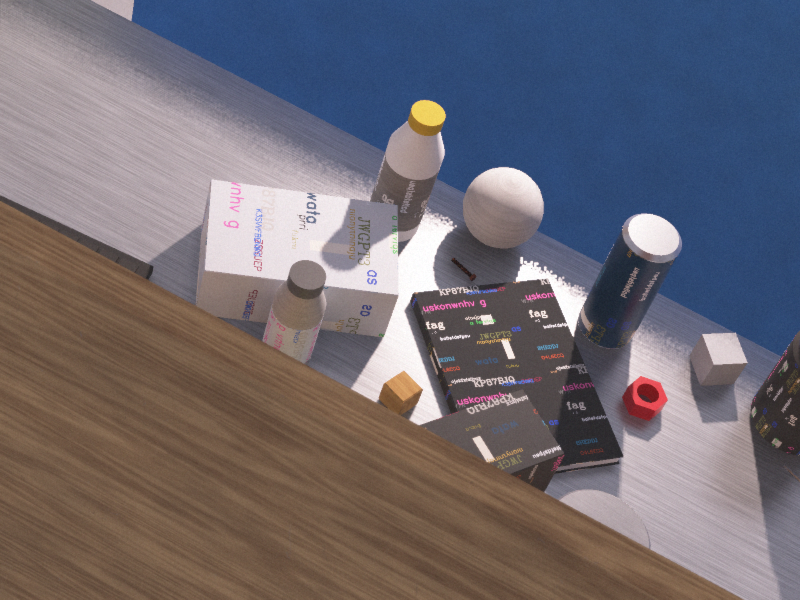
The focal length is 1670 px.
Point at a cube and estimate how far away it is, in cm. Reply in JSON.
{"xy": [400, 393], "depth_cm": 139.7}
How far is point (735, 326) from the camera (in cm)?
205.1
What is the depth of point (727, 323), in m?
2.054
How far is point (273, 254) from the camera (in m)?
1.409
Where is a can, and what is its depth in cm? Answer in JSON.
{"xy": [629, 280], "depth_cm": 143.0}
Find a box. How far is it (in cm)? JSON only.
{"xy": [288, 234], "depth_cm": 142.6}
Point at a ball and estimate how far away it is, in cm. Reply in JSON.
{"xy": [503, 207], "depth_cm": 149.7}
